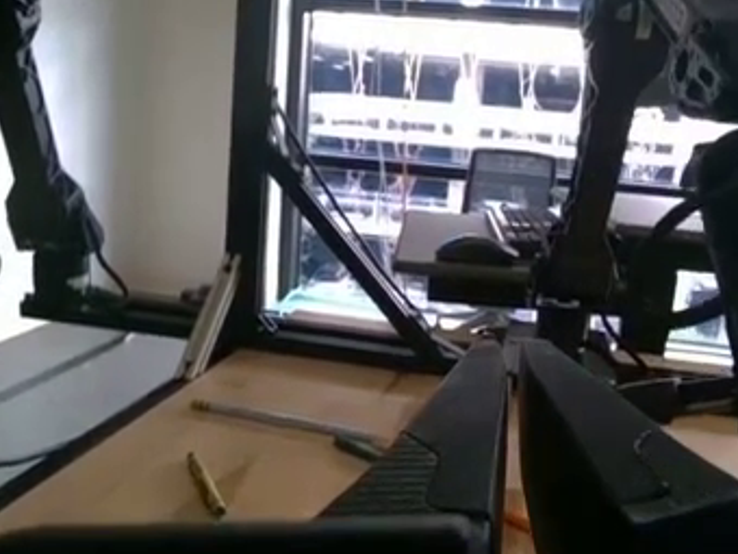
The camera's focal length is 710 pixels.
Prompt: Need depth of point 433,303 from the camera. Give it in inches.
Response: 41.4 in.

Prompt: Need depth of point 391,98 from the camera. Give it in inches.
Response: 129.7 in.

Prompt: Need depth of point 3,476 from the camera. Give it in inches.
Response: 19.8 in.

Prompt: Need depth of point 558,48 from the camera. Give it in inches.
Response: 120.4 in.

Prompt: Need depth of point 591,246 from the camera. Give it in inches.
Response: 26.5 in.

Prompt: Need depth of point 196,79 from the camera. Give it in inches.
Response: 126.5 in.

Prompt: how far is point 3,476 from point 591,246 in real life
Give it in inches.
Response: 20.5 in.

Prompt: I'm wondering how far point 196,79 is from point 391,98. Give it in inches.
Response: 34.8 in.

